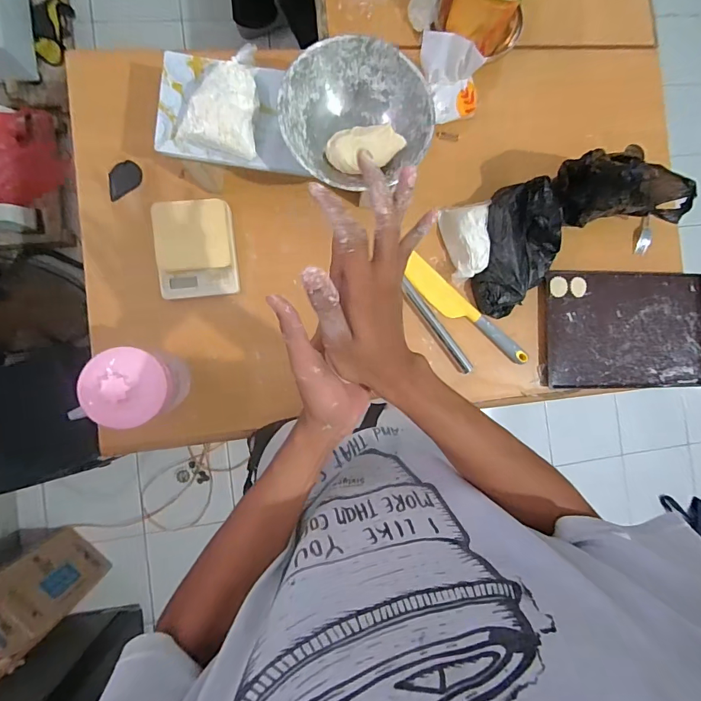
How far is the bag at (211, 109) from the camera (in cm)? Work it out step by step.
Endpoints: (247, 44), (246, 160)
Physical size ≈ 17.5 cm
Apparent size = √((247 - 246)² + (160 - 44)²) = 116 px
Focal length ≈ 410 px
Distance from the camera = focal length · physical size / apparent size = 410 · 17.5 / 116 = 61.9 cm
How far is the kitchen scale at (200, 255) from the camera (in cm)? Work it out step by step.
Endpoints: (190, 200), (200, 297)
Physical size ≈ 17.7 cm
Apparent size = √((200 - 190)² + (297 - 200)²) = 98 px
Distance from the camera = focal length · physical size / apparent size = 410 · 17.7 / 98 = 74.1 cm
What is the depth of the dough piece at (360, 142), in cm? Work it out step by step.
Endpoints: (327, 160), (403, 137)
Physical size ≈ 12.1 cm
Apparent size = √((403 - 327)² + (160 - 137)²) = 79 px
Distance from the camera = focal length · physical size / apparent size = 410 · 12.1 / 79 = 62.8 cm
